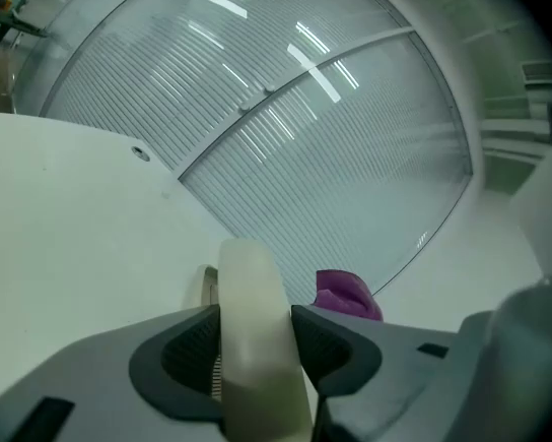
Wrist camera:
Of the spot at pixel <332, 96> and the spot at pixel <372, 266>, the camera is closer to the spot at pixel <332, 96>.
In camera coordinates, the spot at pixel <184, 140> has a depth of 0.440 meters.
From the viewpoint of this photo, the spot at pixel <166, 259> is 0.213 meters away.
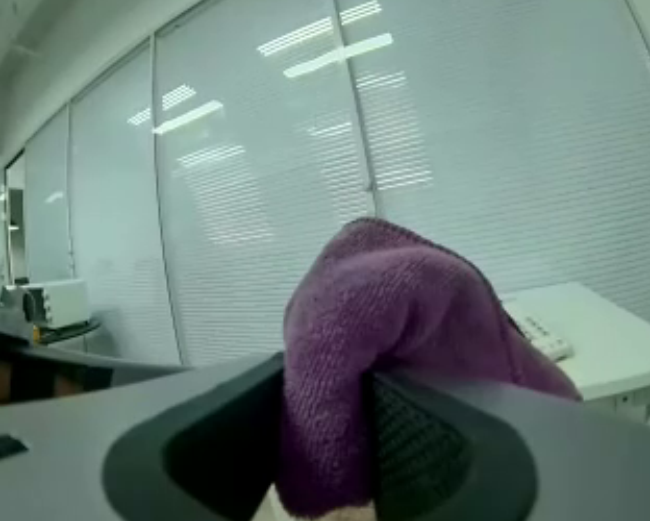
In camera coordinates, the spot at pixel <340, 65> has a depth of 1.044 meters.
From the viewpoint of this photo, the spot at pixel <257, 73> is 1.188 meters away.
